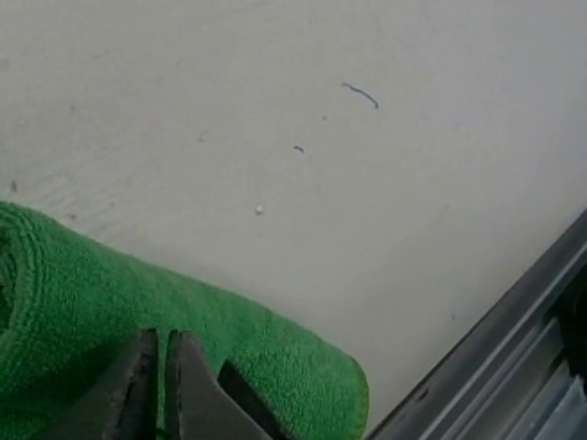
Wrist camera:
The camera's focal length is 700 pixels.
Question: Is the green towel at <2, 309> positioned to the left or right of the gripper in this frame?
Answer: Left

